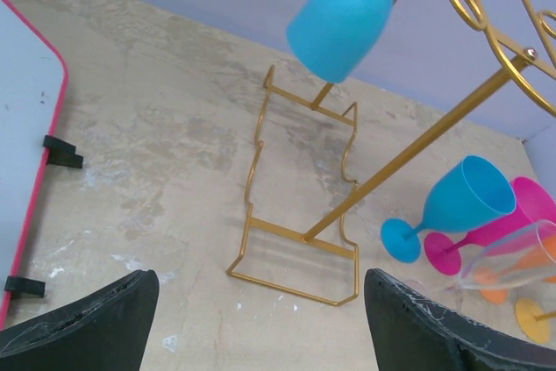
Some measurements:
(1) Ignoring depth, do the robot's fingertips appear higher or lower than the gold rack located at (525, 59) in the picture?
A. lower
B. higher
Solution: A.
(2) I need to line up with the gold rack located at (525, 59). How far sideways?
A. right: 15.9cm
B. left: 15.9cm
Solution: A.
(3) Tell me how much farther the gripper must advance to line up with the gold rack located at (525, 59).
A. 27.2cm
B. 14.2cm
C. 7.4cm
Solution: B.
